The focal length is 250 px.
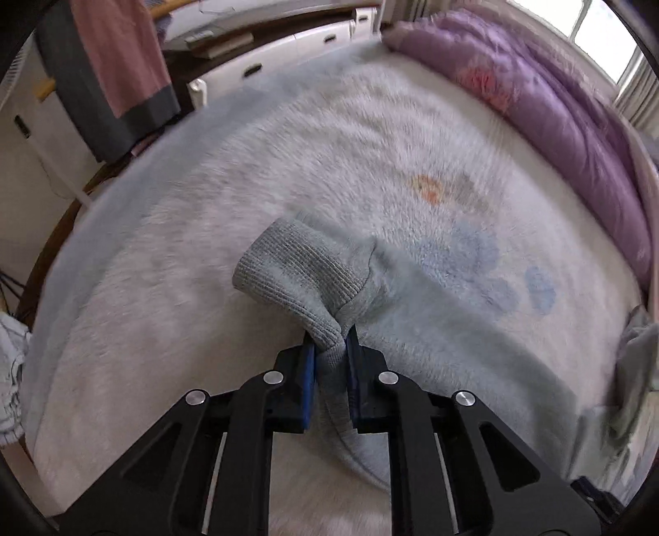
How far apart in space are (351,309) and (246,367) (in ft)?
0.214

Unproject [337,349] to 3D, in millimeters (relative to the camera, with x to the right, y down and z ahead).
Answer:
(3, 35, 100)

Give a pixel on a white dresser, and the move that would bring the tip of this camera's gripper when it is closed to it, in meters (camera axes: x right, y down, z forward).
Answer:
(288,54), offset (-0.195, -1.042, 0.754)

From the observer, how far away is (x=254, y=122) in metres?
0.183

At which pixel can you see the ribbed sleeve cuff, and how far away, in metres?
(297,272), 0.113 metres

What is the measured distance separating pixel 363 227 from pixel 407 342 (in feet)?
0.245

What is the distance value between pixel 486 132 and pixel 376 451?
13.26 inches

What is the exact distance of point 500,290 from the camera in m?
0.159

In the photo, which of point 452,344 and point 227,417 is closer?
point 227,417

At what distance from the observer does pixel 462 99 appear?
0.255 meters

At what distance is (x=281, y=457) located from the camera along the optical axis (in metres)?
0.109

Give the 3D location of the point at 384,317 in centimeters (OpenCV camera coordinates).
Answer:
(2.9, 2.8, 13.1)

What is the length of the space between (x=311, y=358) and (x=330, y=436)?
0.203ft

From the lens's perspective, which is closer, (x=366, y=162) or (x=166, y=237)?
(x=166, y=237)

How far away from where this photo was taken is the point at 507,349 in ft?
0.456

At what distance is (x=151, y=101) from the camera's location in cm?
51.3

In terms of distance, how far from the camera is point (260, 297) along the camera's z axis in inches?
4.22

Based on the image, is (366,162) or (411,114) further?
(411,114)

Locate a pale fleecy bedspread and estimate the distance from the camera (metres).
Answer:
[288,157], 0.171 metres

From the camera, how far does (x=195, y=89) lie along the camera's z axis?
0.636 meters
